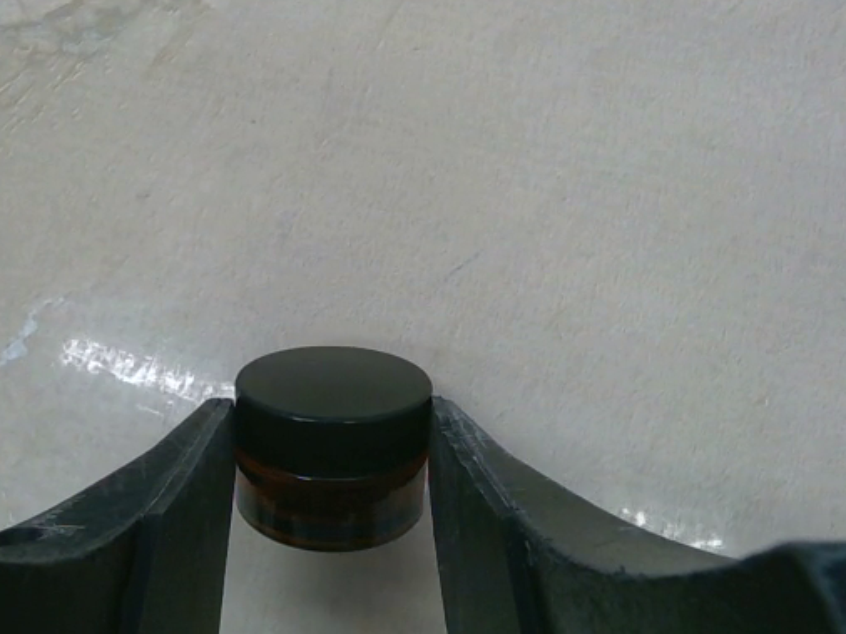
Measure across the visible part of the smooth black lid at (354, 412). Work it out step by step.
Actual span ≈ 4.1 cm
Edges: (236, 412), (430, 412)
Span in the image = 430 − 236 = 194 px
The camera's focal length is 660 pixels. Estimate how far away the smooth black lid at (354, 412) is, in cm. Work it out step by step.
Depth = focal length × actual span / span in the image = 660 × 4.1 / 194 = 13.9 cm
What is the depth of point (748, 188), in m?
0.19
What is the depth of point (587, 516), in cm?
8.3
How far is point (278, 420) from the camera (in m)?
0.13
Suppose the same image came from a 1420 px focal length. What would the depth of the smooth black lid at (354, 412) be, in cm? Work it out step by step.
Depth = focal length × actual span / span in the image = 1420 × 4.1 / 194 = 30.0 cm
